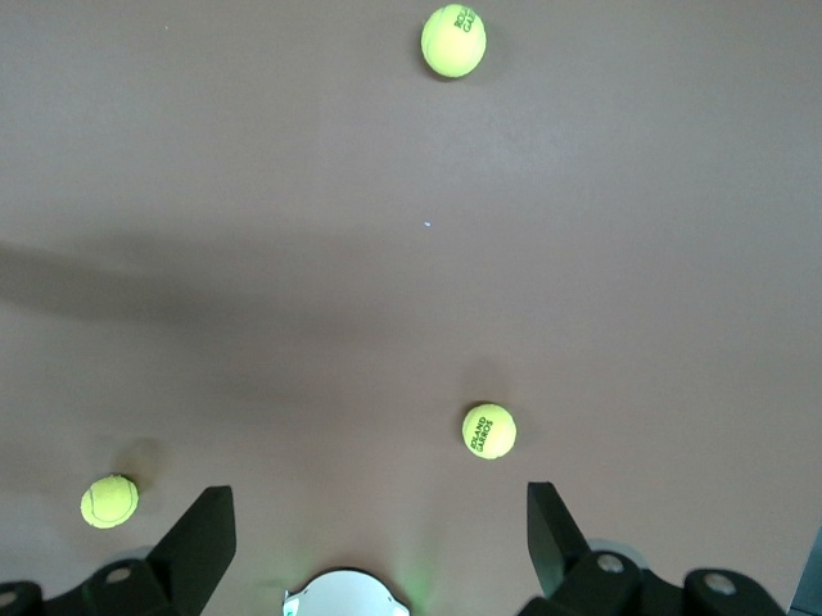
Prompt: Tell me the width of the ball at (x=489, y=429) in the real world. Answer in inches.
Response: 2.6 in.

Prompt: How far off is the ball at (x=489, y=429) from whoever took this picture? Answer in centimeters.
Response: 61.7 cm.

